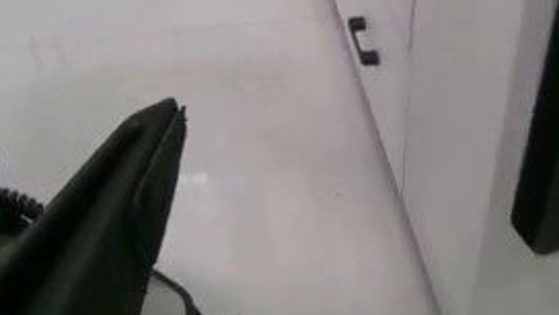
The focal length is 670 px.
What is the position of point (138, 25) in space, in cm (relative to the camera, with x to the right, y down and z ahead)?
(-26.7, -25.4, 133.7)

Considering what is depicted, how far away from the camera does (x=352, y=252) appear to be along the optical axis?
85.9cm

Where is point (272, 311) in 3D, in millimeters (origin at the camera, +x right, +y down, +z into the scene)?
(-6, 185, 817)

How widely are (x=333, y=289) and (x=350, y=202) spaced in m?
0.141

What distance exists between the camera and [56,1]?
1460 mm

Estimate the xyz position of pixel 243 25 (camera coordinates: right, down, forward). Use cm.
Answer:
(-6.5, -24.8, 127.9)

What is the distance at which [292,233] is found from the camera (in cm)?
89.9

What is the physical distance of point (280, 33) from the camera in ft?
4.061

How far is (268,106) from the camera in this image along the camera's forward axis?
1098 mm

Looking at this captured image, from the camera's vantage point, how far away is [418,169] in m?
0.698

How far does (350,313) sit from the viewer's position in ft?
2.611

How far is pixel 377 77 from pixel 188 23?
0.576 m

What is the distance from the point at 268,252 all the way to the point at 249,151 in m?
0.195

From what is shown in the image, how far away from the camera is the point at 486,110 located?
441 millimetres

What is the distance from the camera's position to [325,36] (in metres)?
1.208
